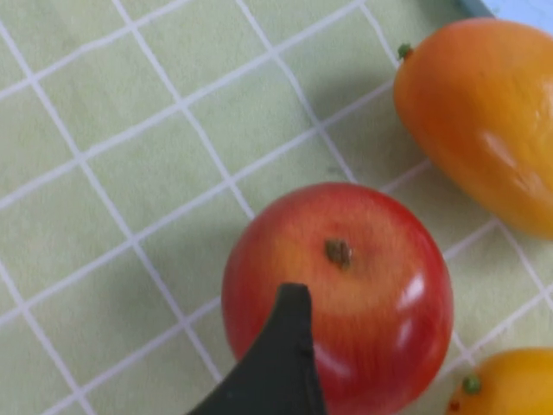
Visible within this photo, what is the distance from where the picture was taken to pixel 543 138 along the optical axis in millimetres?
189

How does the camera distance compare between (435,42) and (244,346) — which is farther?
(435,42)

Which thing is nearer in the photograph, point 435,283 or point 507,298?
point 435,283

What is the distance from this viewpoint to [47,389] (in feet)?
0.68

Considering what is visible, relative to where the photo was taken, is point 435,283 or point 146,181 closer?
point 435,283

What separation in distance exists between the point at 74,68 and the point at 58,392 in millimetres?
135

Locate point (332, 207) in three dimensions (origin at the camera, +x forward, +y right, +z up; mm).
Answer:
(170, 19, 2)

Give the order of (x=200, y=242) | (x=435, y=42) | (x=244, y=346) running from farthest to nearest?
(x=200, y=242) → (x=435, y=42) → (x=244, y=346)

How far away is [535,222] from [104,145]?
0.17 m

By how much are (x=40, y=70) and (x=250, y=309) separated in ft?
0.47

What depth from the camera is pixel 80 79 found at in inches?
8.92

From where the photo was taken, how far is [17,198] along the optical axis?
0.708 feet

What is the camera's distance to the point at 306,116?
23.7 cm

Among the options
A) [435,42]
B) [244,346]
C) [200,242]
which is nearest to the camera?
[244,346]

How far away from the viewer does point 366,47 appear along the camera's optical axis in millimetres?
245

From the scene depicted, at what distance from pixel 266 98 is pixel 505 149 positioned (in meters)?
0.10

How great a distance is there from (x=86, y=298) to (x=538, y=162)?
0.594ft

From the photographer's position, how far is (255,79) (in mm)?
237

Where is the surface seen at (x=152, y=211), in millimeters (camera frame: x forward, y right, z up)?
(222, -51, 1)

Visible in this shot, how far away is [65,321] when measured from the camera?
0.692ft

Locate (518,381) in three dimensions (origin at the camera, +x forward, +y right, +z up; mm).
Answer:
(188, 87, -60)

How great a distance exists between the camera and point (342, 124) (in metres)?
0.24

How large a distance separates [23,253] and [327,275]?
0.13 meters
